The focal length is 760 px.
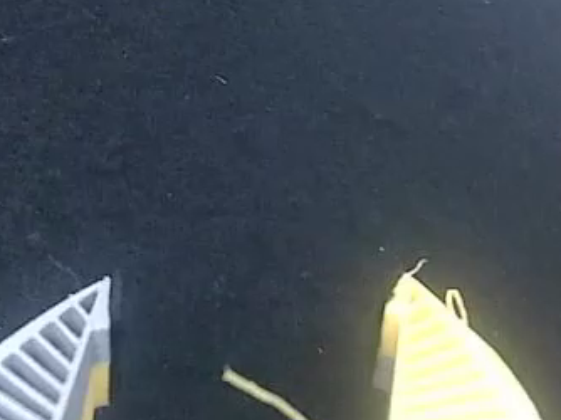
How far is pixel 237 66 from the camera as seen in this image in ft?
0.869

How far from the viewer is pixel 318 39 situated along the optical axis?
11.44 inches

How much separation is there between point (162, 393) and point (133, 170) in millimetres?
67

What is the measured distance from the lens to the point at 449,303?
258mm

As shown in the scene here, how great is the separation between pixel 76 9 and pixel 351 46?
0.356ft

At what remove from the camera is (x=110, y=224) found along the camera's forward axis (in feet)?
0.700

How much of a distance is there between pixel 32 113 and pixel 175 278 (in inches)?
2.53

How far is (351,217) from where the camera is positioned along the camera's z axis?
256 millimetres

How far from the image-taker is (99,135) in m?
0.226

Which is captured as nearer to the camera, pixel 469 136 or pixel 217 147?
pixel 217 147

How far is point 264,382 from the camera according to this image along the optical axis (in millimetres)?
213

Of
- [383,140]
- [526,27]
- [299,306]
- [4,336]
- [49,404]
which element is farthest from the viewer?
[526,27]

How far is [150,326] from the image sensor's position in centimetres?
20.5

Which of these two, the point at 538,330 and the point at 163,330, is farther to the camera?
the point at 538,330

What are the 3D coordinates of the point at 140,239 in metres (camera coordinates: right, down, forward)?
(-0.040, 0.008, 0.216)

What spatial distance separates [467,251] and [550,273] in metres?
0.036

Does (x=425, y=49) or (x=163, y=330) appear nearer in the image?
(x=163, y=330)

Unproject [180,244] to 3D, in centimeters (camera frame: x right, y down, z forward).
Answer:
(-2.9, 1.0, 22.1)

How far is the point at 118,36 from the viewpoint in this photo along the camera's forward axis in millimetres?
247

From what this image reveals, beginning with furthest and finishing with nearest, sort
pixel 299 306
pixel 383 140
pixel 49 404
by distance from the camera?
pixel 383 140, pixel 299 306, pixel 49 404

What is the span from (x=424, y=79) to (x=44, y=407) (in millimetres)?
238

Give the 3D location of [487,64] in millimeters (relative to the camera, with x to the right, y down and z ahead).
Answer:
(87, -61, 332)

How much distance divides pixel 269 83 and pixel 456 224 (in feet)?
0.270
